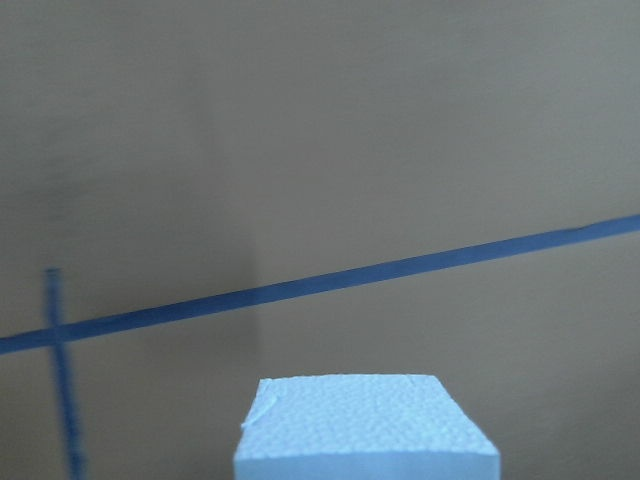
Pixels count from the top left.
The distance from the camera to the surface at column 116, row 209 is 253 millimetres.
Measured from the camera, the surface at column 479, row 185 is 267 millimetres away.
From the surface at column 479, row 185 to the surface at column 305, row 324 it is 127 millimetres.
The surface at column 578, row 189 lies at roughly 271 millimetres from the camera.
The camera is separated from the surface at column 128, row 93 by 252 millimetres.
